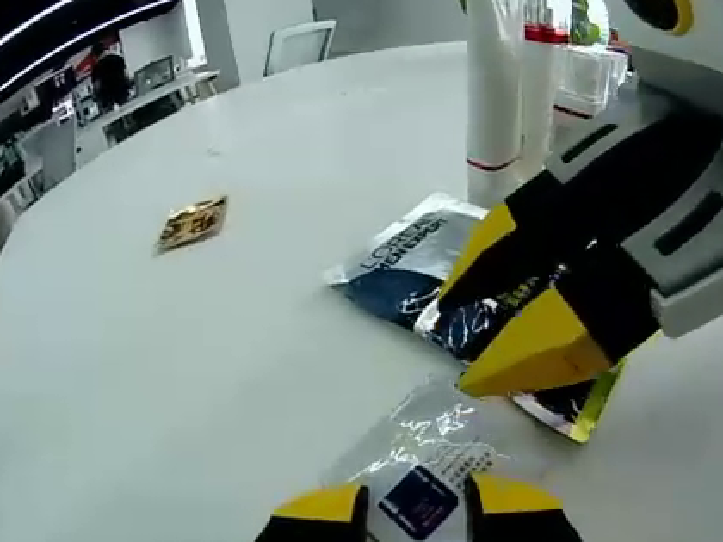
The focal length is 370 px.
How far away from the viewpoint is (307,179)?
12.61 inches

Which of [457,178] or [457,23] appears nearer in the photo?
[457,178]

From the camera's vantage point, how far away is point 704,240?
60 mm

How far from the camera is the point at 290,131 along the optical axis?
0.451m

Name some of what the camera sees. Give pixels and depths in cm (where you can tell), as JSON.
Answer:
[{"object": "desk", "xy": [159, 386], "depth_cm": 17.0}, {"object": "dark sachet", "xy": [486, 308]}, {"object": "clear sachet", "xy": [424, 480]}, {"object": "small gold packet", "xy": [191, 221], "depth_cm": 30.0}]

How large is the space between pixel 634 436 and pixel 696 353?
7.2 centimetres

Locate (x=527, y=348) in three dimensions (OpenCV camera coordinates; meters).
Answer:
(0.045, 0.021, 0.091)

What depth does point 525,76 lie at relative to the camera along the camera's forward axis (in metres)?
0.209

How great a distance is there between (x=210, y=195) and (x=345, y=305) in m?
0.226

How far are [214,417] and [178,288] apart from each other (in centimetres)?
11.4

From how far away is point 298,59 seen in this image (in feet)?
3.861

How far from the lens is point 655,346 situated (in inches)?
5.45

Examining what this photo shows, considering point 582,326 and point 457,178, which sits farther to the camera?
point 457,178

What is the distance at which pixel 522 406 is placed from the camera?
13.1 centimetres

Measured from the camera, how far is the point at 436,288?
187mm

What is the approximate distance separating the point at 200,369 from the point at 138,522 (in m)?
0.088

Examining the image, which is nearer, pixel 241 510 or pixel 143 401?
pixel 241 510

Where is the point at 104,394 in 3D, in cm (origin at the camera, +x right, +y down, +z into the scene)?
(-15.9, 6.7, 17.0)
